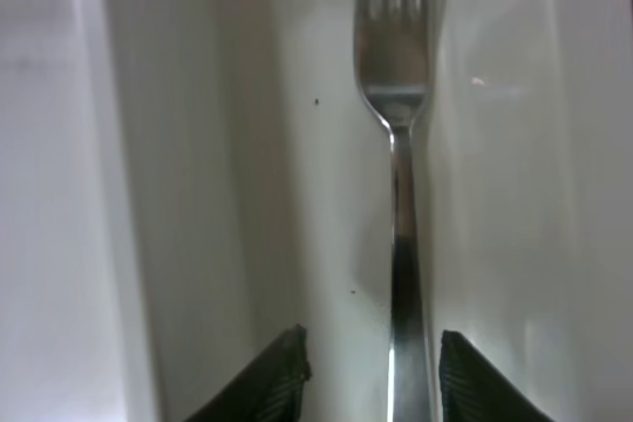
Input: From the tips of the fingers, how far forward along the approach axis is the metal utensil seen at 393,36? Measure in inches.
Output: About 3.0 in, forward only.
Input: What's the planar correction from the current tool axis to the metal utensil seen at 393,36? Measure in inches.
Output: Go 0.3 in to the right and 2.8 in up.
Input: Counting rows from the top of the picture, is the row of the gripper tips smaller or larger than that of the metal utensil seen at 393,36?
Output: The row number is larger for the gripper tips.
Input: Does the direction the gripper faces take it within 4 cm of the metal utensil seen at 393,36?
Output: no
